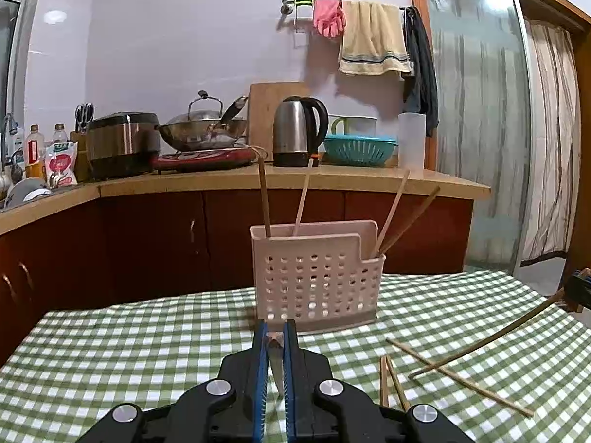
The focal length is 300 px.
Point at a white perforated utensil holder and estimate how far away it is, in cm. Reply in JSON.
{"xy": [312, 278], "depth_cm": 39.2}
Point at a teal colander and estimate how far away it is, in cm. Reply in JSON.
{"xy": [342, 149], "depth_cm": 97.0}
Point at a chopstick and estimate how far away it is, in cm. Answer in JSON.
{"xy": [312, 157], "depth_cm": 90.0}
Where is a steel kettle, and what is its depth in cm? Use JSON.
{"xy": [298, 135], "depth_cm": 88.0}
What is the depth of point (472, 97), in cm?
123.1
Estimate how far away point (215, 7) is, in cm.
102.7
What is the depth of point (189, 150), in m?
0.93
